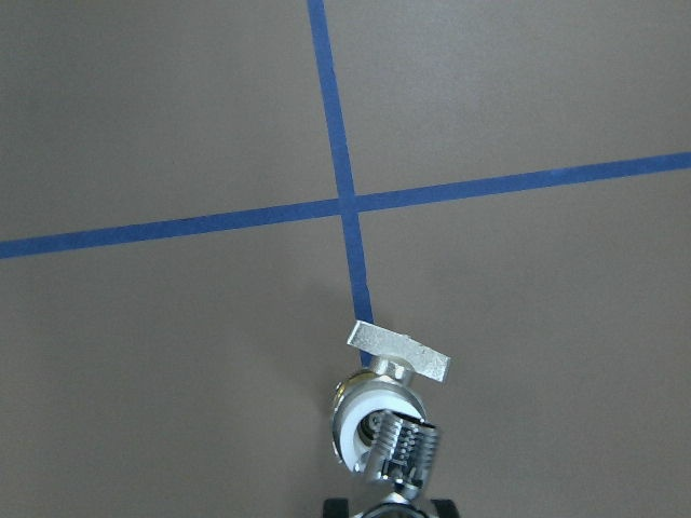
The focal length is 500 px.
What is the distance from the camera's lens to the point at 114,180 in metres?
0.291

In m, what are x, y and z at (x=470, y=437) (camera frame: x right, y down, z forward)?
(0.070, 0.101, 0.278)

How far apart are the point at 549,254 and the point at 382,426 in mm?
172

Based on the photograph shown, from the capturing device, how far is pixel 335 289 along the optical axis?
286mm

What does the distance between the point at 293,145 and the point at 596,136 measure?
18.3 centimetres

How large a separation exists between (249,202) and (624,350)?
0.233 meters

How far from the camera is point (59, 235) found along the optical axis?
0.286 meters

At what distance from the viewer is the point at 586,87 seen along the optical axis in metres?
0.304

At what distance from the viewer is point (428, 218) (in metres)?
0.292

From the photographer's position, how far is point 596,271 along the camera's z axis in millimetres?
291

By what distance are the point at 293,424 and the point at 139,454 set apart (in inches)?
3.36

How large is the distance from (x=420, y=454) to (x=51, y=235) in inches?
9.53

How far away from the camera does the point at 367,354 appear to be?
0.924 feet

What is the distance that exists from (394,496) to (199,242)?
0.188 m

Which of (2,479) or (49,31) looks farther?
(49,31)

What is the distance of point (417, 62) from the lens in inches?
11.93

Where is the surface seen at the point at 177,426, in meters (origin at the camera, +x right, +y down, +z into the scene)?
(-0.093, 0.094, 0.275)

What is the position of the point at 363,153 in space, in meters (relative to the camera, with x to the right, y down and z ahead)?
(0.010, -0.061, 0.296)

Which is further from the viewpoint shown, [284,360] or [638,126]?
[638,126]

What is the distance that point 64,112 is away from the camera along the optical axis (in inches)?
11.61
